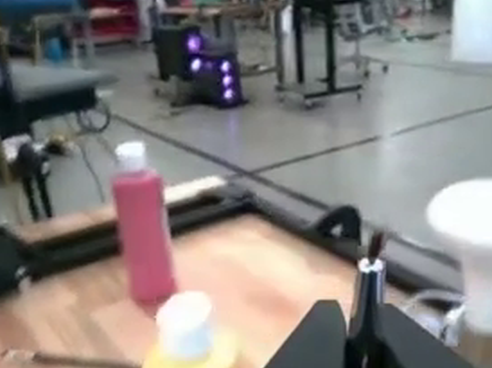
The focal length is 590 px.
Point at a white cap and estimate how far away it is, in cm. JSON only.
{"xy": [185, 311], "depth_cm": 29.4}
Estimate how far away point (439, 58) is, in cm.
623.5
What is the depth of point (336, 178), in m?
3.368
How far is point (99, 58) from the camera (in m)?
5.774
